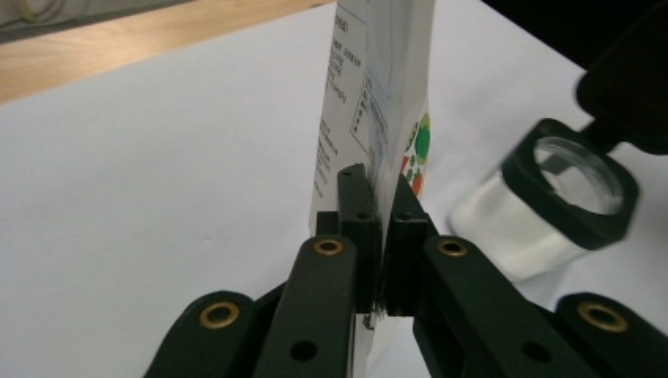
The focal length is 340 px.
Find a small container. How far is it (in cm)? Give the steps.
Pixel: (545, 211)
Edge pixels: (503, 164), (589, 250)
Size in the image = √((589 - 503)² + (250 - 164)²) = 122 px
Actual size ≈ 6.5 cm
Distance from the camera = focal length × actual size / size in the image = 340 × 6.5 / 122 = 18.1 cm
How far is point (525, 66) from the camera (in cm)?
43.0
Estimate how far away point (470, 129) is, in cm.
33.1
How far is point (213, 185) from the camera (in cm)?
23.0
